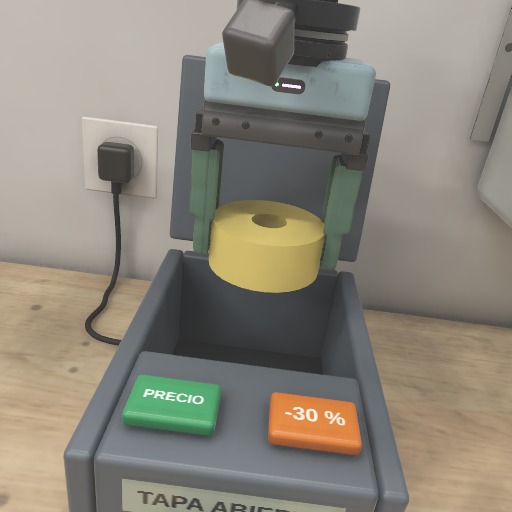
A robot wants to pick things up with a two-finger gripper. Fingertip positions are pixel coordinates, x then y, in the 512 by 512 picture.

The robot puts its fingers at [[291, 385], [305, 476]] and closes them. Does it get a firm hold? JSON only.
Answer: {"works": true}

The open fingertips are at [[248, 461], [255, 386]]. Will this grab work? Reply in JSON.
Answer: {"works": false, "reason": "misses"}

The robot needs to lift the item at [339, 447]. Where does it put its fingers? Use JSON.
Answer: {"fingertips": [[309, 392], [315, 469]]}

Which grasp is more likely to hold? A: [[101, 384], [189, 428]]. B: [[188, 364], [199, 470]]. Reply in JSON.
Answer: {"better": "B", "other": "finger_hits_object"}

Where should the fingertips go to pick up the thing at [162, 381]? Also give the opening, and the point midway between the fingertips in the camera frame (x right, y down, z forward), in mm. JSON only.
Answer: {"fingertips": [[163, 449], [183, 375]], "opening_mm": 54, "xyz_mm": [-44, 83, 258]}

